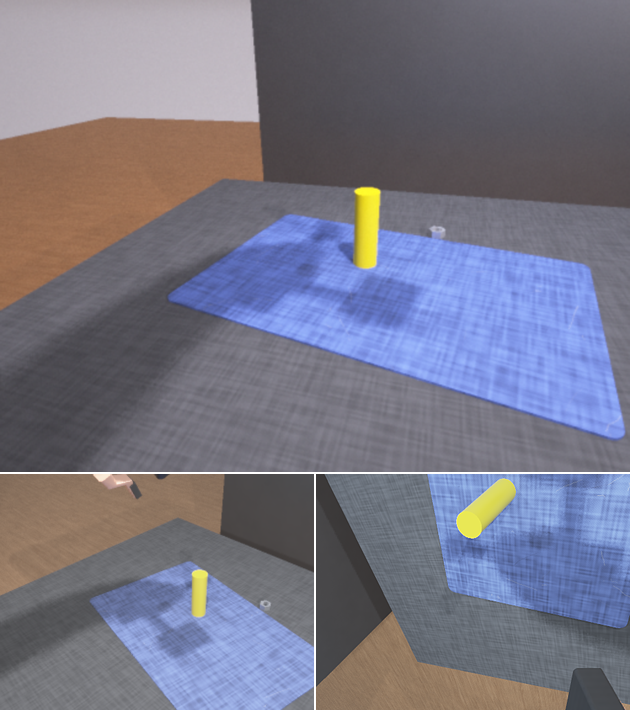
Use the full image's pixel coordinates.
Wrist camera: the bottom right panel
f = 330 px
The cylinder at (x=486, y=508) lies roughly 26.5 cm from the fingertips.
